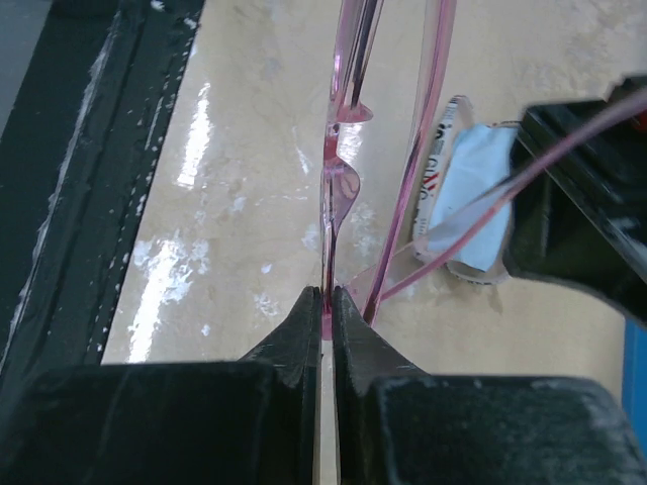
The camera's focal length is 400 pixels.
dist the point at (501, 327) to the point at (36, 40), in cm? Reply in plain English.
The point at (36, 40) lies at a distance from the point at (501, 327) of about 47 centimeters.
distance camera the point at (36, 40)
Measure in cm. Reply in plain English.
The distance between the lens and the point at (36, 40) is 32 centimeters.
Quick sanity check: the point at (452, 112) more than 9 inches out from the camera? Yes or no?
yes
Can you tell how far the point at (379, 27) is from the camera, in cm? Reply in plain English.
The distance from the camera to the point at (379, 27) is 39 centimeters.
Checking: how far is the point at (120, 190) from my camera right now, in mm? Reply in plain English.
The point at (120, 190) lies at roughly 319 millimeters from the camera.
